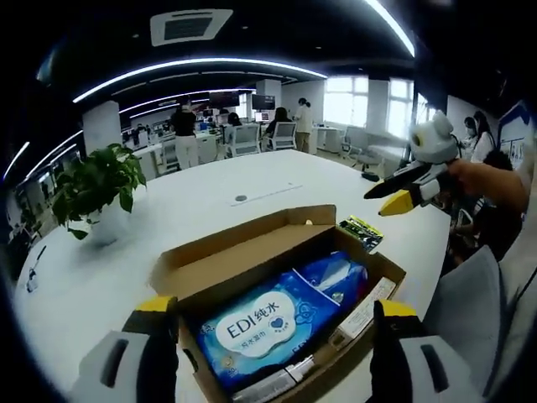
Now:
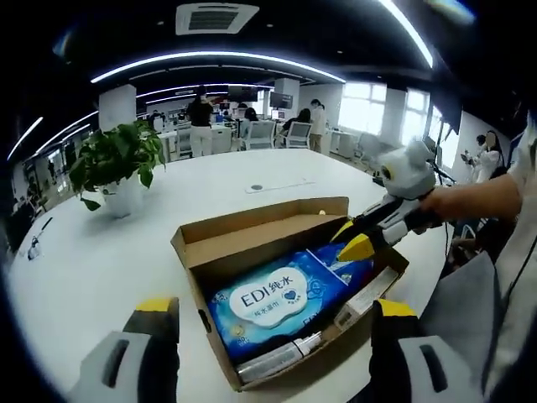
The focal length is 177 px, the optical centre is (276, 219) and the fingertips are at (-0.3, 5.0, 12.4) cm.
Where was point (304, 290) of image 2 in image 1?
[291, 316]
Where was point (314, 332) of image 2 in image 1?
[306, 357]
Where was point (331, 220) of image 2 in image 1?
[317, 233]
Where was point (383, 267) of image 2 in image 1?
[377, 279]
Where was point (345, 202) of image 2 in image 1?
[332, 211]
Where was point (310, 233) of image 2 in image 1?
[297, 249]
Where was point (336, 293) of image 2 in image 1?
[326, 316]
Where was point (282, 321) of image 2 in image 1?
[271, 351]
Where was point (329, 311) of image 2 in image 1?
[320, 337]
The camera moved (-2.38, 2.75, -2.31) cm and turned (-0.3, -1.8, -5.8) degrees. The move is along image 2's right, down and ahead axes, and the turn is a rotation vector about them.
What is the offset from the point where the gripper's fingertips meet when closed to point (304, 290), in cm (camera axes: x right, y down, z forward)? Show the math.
Same point in image 1: (291, 316)
Lens distortion: too large to triangulate
Depth ≈ 22.3 cm
Right of the camera ≈ 3.7 cm
Down from the camera ≈ 9.6 cm
From the fingertips = (right, down, depth) − fingertips = (3.7, 9.6, 22.3) − (-0.3, 5.0, 12.4) = (4.0, 4.6, 9.9) cm
Between the fingers? no
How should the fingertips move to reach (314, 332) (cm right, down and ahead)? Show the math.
Same point in image 1: (306, 357)
Lens distortion: too large to triangulate
Depth ≈ 20.0 cm
Right of the camera ≈ 5.1 cm
Down from the camera ≈ 15.4 cm
From the fingertips = (right, down, depth) − fingertips = (5.1, 15.4, 20.0) − (-0.3, 5.0, 12.4) = (5.4, 10.4, 7.6) cm
Between the fingers? no
